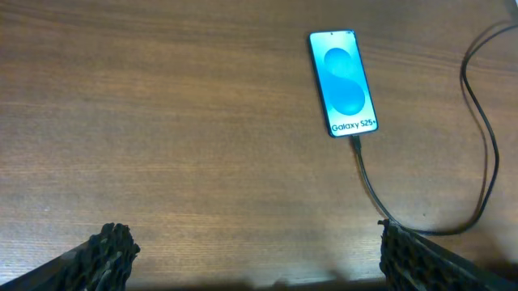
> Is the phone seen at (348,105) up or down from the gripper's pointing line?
down
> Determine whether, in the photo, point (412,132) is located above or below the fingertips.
above
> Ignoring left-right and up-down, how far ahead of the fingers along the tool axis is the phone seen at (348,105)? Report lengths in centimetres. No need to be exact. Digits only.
29
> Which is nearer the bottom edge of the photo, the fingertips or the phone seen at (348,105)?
the fingertips
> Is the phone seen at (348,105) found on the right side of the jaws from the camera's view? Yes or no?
yes
